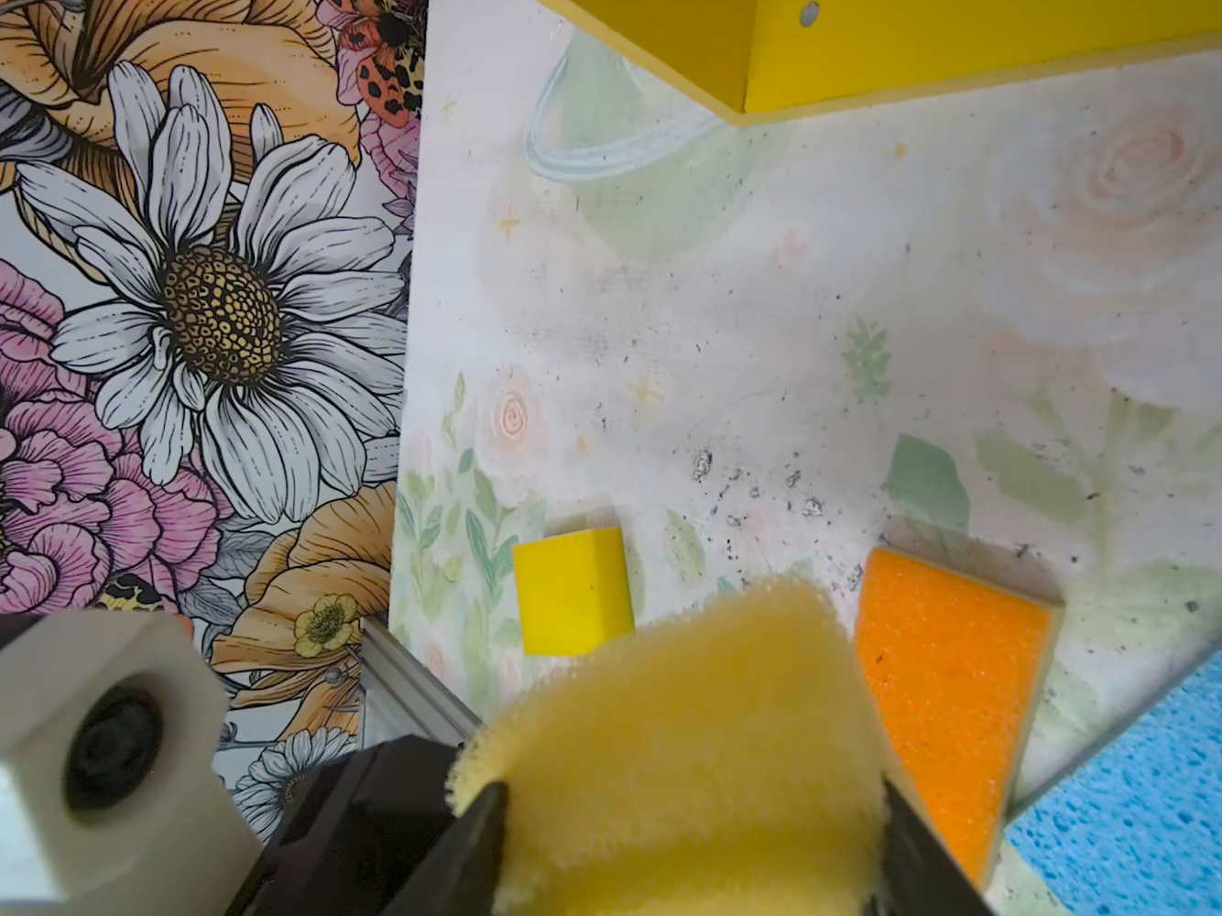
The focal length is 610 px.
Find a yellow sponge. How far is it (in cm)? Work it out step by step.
Pixel: (651, 809)
Endpoints: (500, 881), (891, 754)
Span in pixels = sqrt((891 - 500)^2 + (881 - 754)^2) = 411 px
Real span: about 5.2 cm
Distance = focal length * real span / span in pixels = 610 * 5.2 / 411 = 7.7 cm
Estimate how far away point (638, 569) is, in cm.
37.4
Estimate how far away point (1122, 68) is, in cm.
21.1
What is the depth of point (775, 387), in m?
0.307
